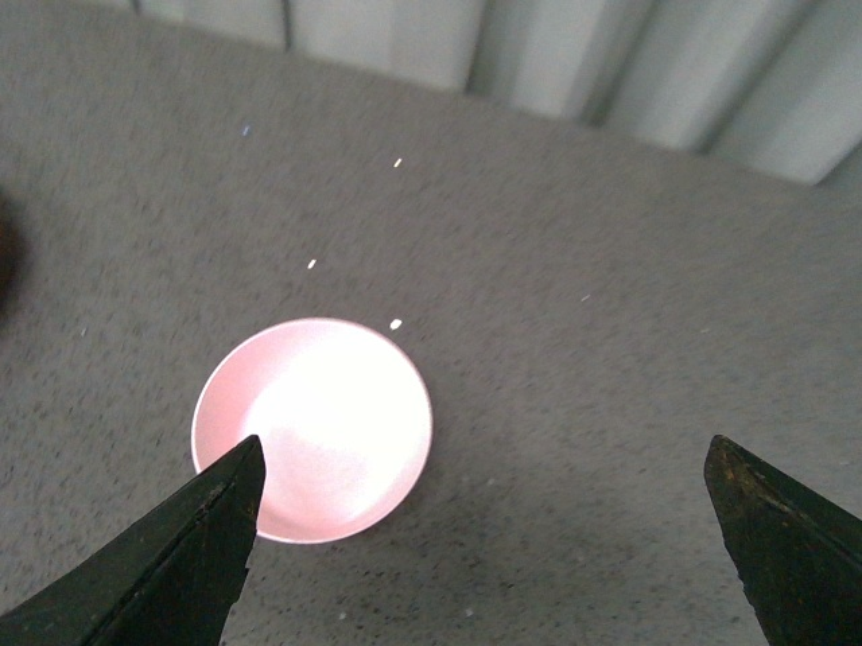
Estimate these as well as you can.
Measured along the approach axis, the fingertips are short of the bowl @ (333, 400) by nineteen centimetres.
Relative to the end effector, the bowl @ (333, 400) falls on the left.
